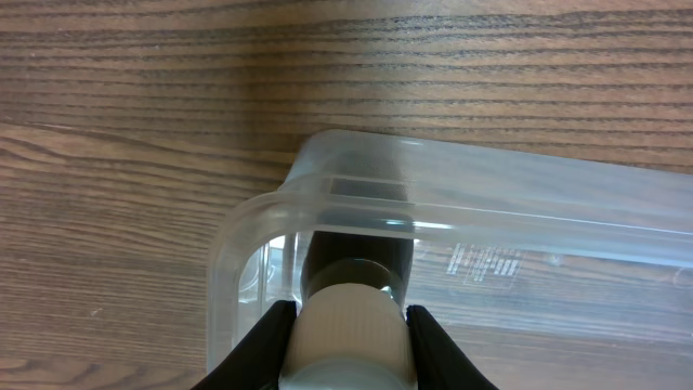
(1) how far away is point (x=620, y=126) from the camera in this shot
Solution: 6.6 in
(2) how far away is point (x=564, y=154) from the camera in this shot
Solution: 6.9 in
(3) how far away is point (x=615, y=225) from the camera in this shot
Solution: 7.6 in
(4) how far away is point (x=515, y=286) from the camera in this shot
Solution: 8.3 in
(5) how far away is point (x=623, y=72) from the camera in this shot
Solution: 6.2 in
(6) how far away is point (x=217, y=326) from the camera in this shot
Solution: 8.6 in
